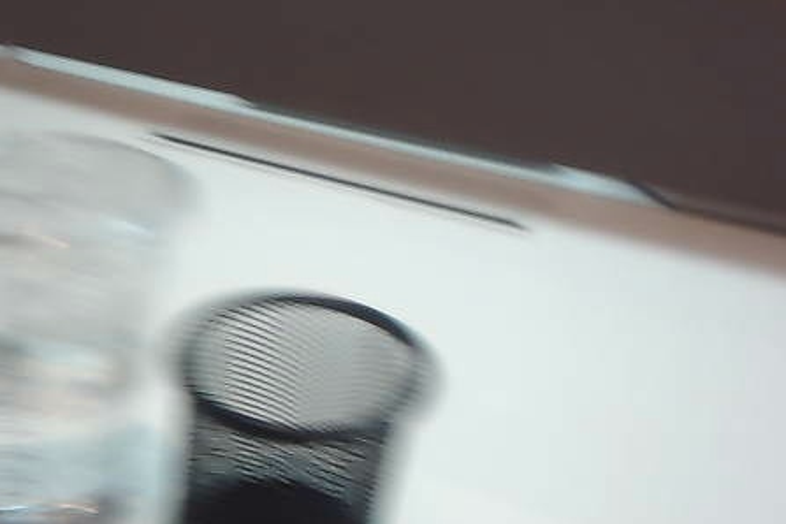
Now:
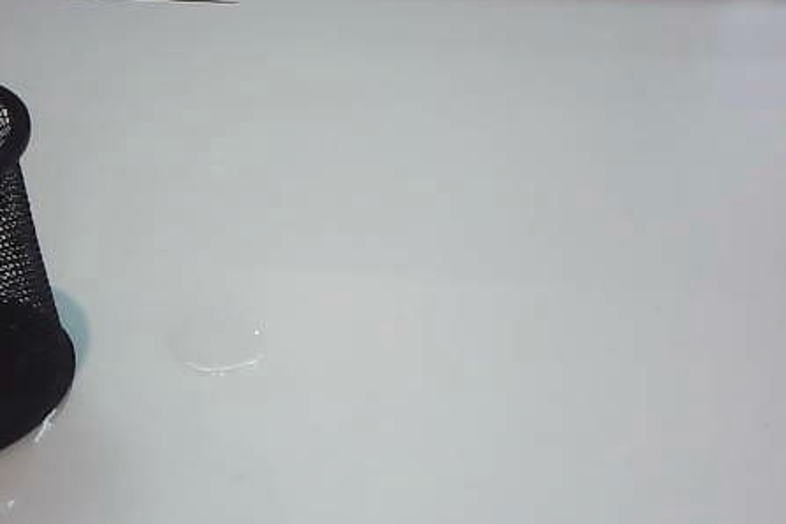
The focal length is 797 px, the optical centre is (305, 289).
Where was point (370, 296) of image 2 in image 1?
out of view
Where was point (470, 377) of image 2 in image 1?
out of view
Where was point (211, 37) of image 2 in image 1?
[510, 272]
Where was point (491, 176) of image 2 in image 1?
out of view
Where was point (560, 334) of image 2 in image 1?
out of view
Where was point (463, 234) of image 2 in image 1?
out of view
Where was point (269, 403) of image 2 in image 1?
out of view
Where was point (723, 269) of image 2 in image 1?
out of view
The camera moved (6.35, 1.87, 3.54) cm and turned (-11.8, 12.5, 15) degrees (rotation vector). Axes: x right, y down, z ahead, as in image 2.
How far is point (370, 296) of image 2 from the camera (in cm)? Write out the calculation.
In image 1: out of view, so can't triangulate
Depth ≈ 32.9 cm
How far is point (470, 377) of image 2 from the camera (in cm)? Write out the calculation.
In image 1: out of view, so can't triangulate
Depth ≈ 29.1 cm
